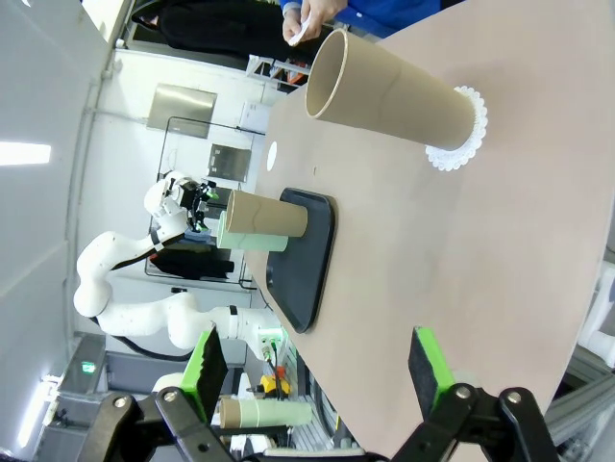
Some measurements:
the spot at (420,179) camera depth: 39.3 cm.
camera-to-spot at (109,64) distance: 345.5 cm.
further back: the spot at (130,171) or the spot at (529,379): The spot at (130,171).
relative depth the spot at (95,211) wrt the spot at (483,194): 343.0 cm.
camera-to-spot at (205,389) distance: 10.8 cm.
